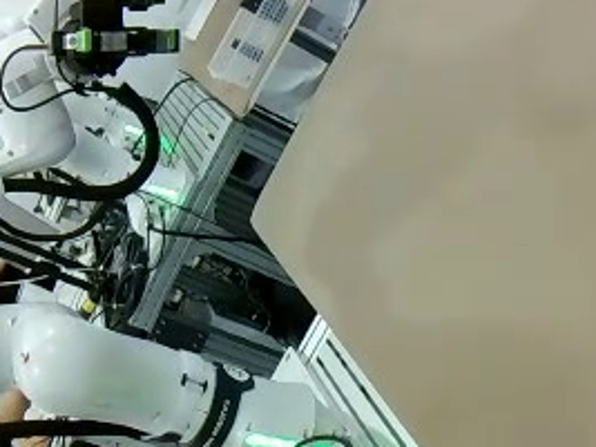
d_depth(point (239,52), point (476,173)) (cm): 142.7
d_depth(point (393,434), point (387,322)) (cm): 16.1
d_depth(point (291,94), point (485,360)) (cm): 171.0
point (157,387) range from camera (cm): 94.2
point (476,173) ↔ point (393,434) distance (cm): 34.4
3D dist point (387,322) to point (239,52) (cm): 152.6
range point (157,387) to point (291,94) (cm): 147.9
